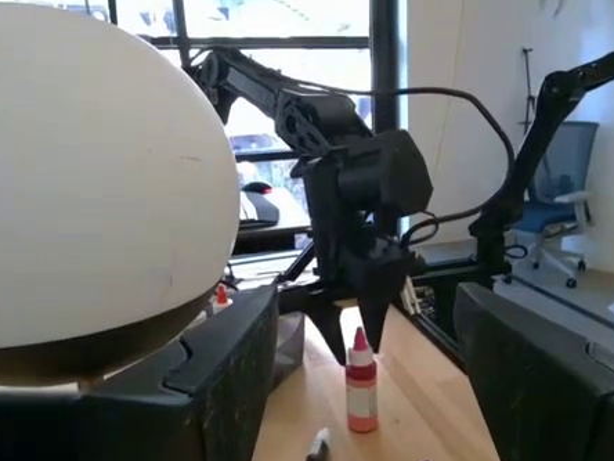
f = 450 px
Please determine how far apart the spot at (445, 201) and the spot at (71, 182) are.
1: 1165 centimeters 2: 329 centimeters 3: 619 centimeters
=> 2: 329 centimeters
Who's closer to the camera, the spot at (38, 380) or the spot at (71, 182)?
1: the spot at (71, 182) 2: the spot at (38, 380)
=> 1: the spot at (71, 182)
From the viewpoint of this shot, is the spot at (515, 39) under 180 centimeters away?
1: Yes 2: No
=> 2: No
